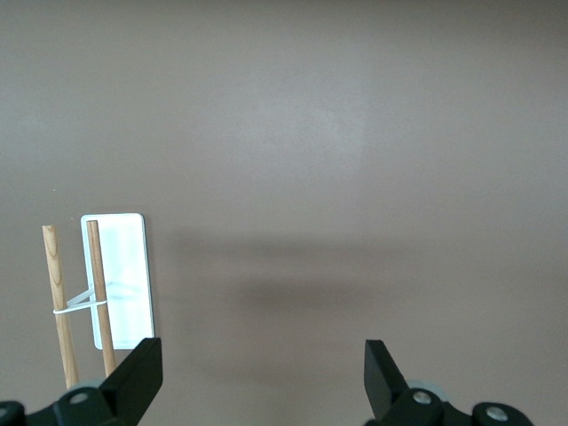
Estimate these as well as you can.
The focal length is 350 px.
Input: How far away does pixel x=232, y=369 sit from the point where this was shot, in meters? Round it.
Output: 0.60 meters from the camera.
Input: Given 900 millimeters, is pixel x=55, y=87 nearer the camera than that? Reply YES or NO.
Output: YES.
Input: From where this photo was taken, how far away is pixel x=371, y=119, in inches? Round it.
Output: The depth is 21 inches.
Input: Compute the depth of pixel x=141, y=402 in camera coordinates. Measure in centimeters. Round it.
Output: Pixel x=141, y=402 sits about 13 centimeters away.
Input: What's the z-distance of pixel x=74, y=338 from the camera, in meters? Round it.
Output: 0.61 meters from the camera.
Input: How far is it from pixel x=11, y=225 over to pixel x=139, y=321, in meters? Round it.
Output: approx 0.28 meters
